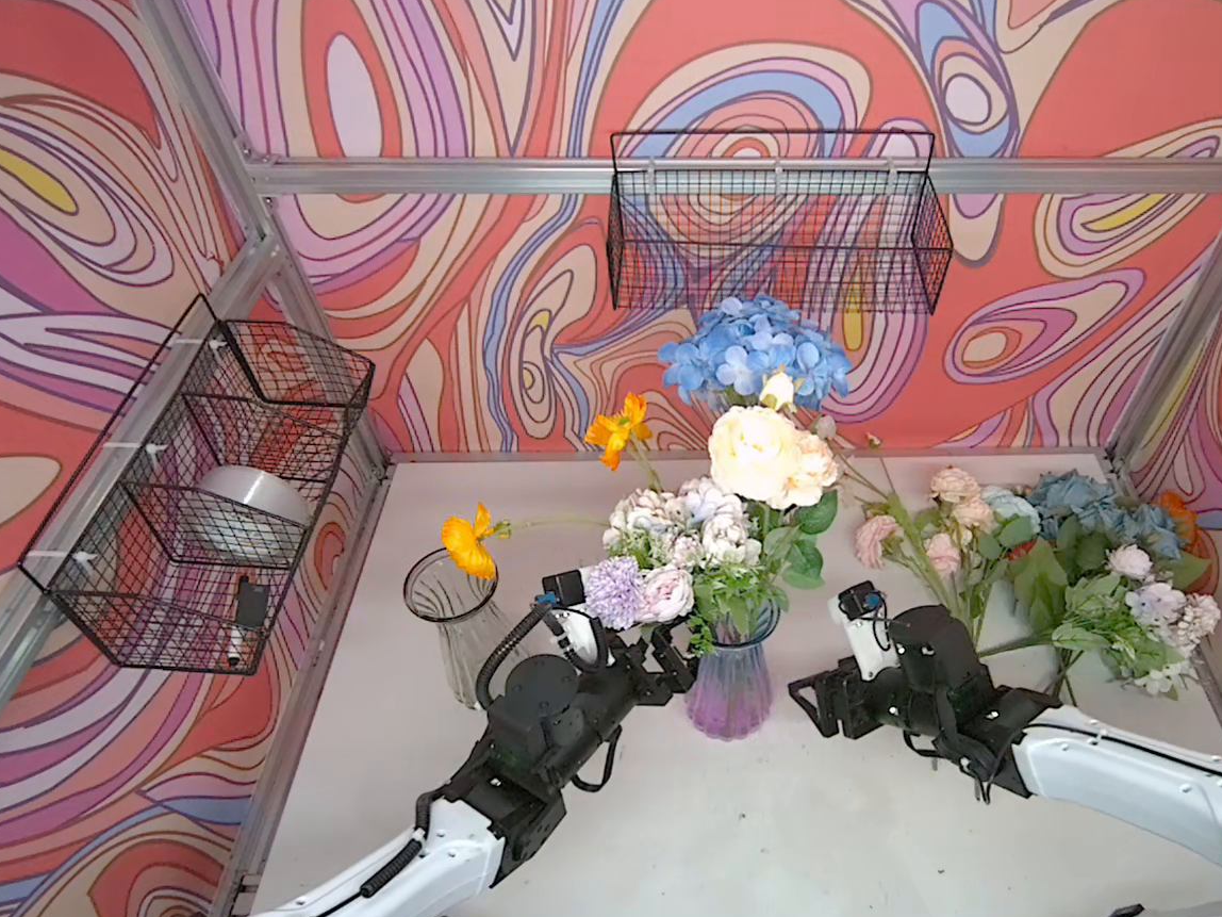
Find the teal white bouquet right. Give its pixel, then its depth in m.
(1102, 574), 0.980 m
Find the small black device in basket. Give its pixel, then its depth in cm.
(254, 596), 74.6 cm
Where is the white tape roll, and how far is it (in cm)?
(252, 487), 75.6 cm
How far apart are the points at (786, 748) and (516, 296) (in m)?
0.695
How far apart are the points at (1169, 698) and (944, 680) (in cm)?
43.7
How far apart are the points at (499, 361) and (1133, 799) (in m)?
0.961
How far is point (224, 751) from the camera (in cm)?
88.6
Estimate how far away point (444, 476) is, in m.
1.264
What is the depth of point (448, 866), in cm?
54.2
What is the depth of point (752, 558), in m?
0.719
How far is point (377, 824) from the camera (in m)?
0.552
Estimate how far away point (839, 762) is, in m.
0.920
